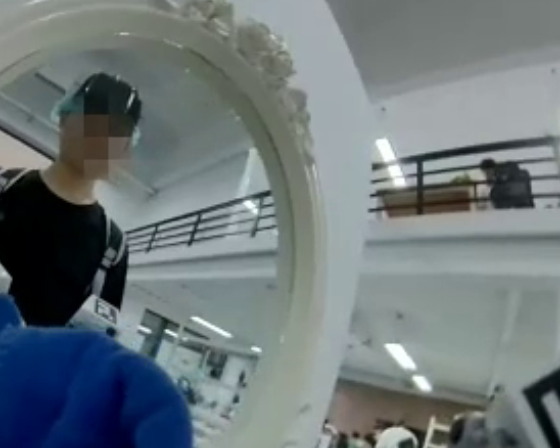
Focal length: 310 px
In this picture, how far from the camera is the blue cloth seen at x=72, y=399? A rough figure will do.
approx. 7 centimetres

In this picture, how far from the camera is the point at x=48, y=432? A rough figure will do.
approx. 6 centimetres

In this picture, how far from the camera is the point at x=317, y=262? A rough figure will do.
approx. 48 centimetres

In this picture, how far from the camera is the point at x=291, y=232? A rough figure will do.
approx. 50 centimetres

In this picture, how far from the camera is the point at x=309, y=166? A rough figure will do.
approx. 49 centimetres

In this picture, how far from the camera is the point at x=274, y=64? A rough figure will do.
approx. 43 centimetres

